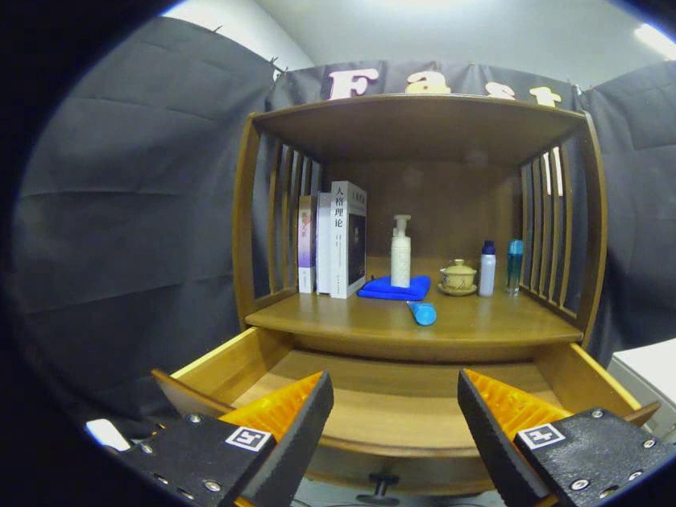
Give me the depth of the folded blue cloth located at (389, 292). (Unit: inches) Roughly is fine. Number only. Answer: 21
For this image, determine the depth of the lidded tea cup located at (458, 277). (Unit: inches) Roughly is fine. Number only. Answer: 20
Is the teal bottle located at (514, 266) further away from the camera than the countertop located at (498, 330)? Answer yes or no. Answer: yes
Camera distance of the spot at pixel (459, 241)? (Unit: inches) Roughly is fine. Number only. Answer: 24
